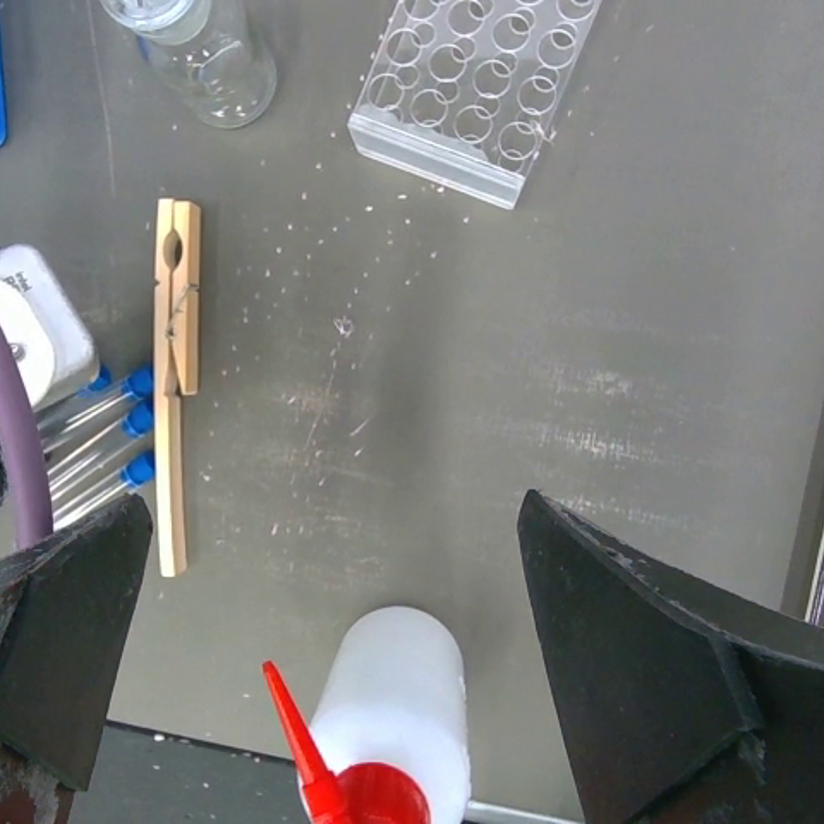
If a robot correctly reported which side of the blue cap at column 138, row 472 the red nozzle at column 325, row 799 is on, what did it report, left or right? Right.
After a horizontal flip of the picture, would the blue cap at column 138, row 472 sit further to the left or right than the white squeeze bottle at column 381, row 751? Right.
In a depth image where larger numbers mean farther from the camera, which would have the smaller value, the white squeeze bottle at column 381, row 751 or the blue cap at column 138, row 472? The white squeeze bottle.
